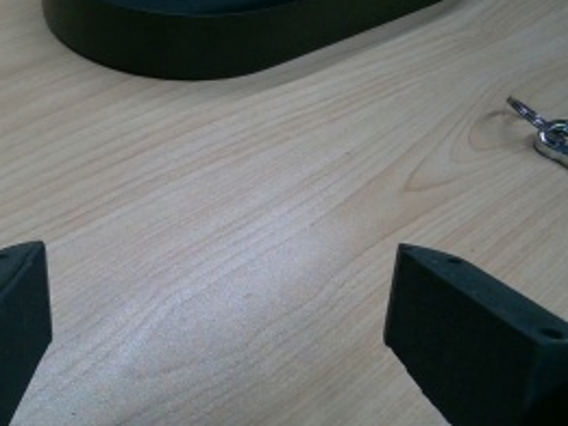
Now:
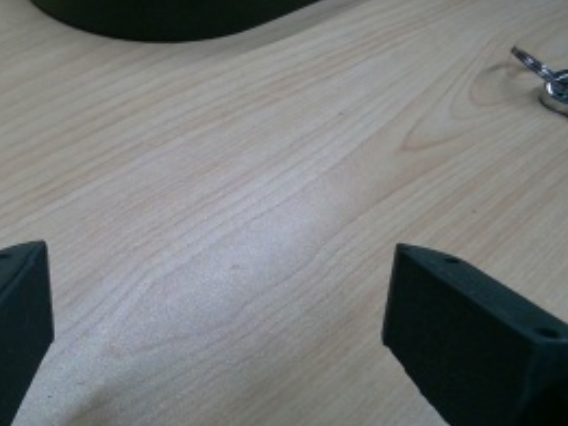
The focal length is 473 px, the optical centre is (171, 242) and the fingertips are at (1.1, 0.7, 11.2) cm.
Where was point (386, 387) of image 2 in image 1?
[390, 415]
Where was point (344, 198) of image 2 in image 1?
[352, 234]
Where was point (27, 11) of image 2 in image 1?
[53, 46]
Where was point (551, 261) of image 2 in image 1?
[545, 300]
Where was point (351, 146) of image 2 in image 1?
[357, 185]
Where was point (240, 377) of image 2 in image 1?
[253, 400]
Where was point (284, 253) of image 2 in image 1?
[294, 284]
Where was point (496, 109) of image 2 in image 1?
[493, 154]
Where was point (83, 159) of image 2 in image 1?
[106, 189]
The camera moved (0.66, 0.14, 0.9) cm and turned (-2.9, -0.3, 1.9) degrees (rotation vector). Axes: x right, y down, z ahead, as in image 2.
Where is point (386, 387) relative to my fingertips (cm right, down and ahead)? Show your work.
Match in image 1: (390, 415)
Lens distortion: small
With the camera's turn undone = (390, 415) rotated by (2.9, 0.3, -1.9) degrees = (395, 381)
Parallax in x = 395 - 386 = 9 px, too small to triangulate
Depth ≈ 11.9 cm
Right of the camera = (x - centre x) × depth / focal length = (386 - 171) × 11.9 / 473 = 5.4 cm
Down from the camera = (y - centre y) × depth / focal length = (387 - 242) × 11.9 / 473 = 3.6 cm
Offset = (right, down, depth) - fingertips = (5.4, 3.6, 11.9) - (1.1, 0.7, 11.2) = (4.3, 2.9, 0.7) cm
Between the fingers? no
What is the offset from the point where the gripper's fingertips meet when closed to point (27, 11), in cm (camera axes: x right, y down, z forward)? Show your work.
Match in image 1: (53, 46)
Lens distortion: small
With the camera's turn undone = (53, 46) rotated by (2.9, 0.3, -1.9) degrees = (46, 22)
Parallax in x = 46 - 27 = 19 px
Pixels from centre = 46 - 171 = -125 px
Depth = (focal length × move right - pixels from centre × move ahead) / parallax = (473 × 0.66 - (-125) × 0.9) / 19 = (312.18 - (-112.5)) / 19 = 424.68 / 19 = 22.4 cm
Right of the camera ≈ -6.9 cm
Down from the camera ≈ -11.0 cm
Offset = (right, down, depth) - fingertips = (-6.9, -11.0, 22.4) - (1.1, 0.7, 11.2) = (-8.0, -11.7, 11.2) cm
Between the fingers? no
